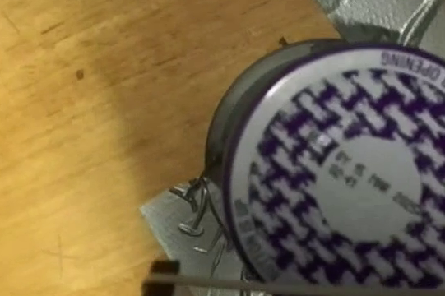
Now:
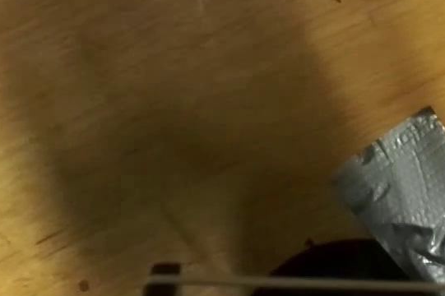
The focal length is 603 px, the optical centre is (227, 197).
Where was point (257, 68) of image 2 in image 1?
out of view
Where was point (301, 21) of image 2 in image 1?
out of view
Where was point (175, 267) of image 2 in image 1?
on the gripper
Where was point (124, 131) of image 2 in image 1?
out of view
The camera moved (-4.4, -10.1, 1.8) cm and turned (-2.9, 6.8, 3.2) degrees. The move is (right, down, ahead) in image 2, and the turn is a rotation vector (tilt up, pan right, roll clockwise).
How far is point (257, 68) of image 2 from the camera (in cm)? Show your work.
In image 1: out of view, so can't triangulate
Depth by eye ≈ 23.0 cm
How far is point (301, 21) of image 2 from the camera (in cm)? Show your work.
In image 1: out of view, so can't triangulate
Depth by eye ≈ 22.8 cm
